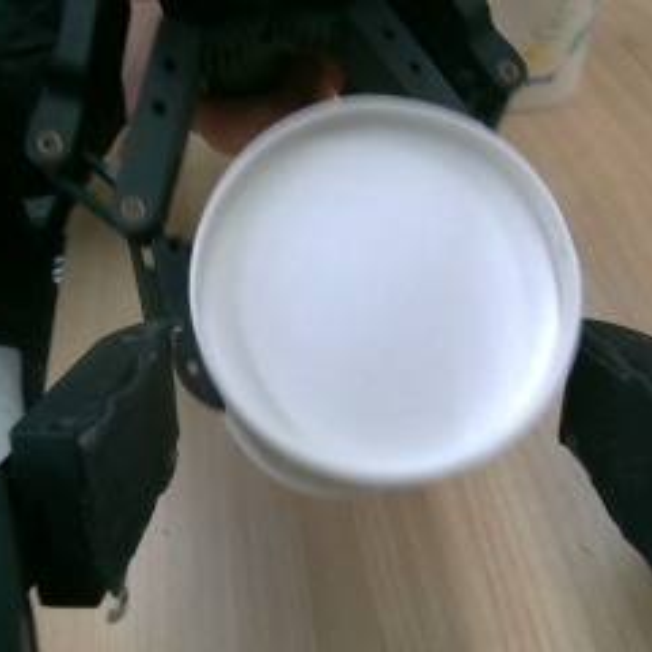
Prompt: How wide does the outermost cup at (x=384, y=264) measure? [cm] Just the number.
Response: 5.9

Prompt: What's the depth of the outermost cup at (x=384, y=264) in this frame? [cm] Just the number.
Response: 8.7

